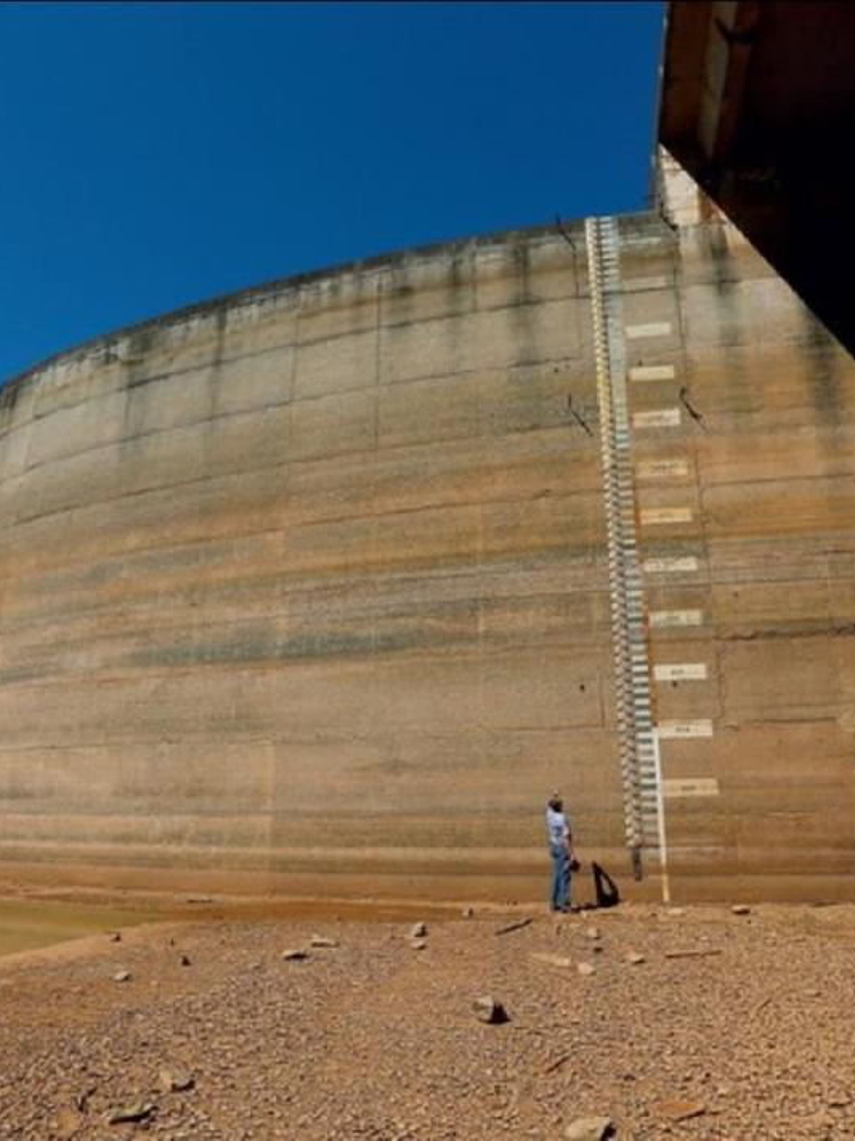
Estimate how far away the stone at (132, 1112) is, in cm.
479.5
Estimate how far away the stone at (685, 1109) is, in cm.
457.0
